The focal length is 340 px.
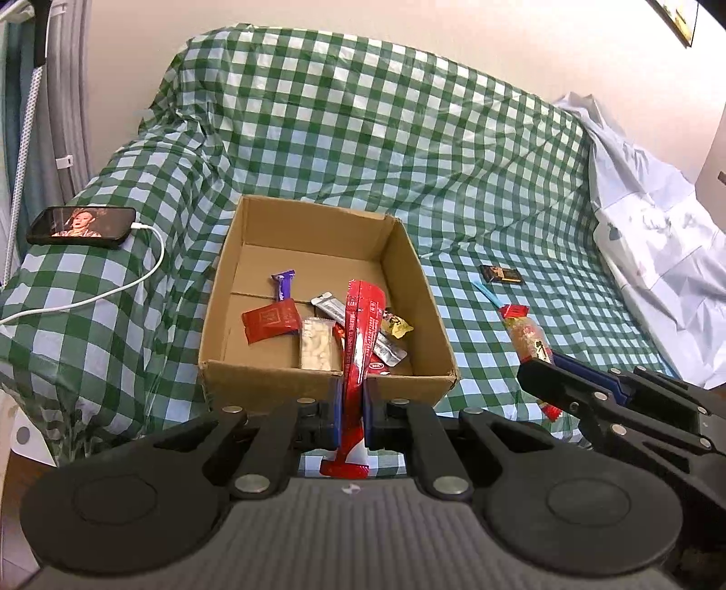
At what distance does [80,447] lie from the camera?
27.3 cm

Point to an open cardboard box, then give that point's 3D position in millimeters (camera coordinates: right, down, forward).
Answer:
(436, 318), at (107, 20, 427)

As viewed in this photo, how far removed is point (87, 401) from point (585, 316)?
1017 millimetres

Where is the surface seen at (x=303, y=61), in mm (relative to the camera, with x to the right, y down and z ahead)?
(-114, -552, 625)

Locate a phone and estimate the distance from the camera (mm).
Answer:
(82, 225), 321 mm

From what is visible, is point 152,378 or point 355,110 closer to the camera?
point 152,378

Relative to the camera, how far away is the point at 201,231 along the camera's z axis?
0.64 m

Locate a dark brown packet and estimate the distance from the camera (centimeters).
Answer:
[502, 275], 75.0 centimeters

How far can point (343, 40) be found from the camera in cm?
61.5

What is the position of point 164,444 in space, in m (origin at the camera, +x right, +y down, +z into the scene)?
(-0.047, 0.035, 0.069)

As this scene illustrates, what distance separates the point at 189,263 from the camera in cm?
56.4

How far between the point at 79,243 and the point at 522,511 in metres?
0.47

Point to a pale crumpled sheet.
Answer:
[654,227]

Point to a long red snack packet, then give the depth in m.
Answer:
(361, 336), 0.161 m

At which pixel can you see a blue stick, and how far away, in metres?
(488, 293), 0.711 metres

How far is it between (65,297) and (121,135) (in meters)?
0.84

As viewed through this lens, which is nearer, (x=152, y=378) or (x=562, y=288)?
(x=152, y=378)

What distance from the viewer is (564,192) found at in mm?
893

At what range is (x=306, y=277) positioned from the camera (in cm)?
57.2

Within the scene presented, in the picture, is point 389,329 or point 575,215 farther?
point 575,215

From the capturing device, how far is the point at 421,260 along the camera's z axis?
73.5 centimetres

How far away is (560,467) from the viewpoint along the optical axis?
57 mm

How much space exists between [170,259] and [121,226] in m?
0.14
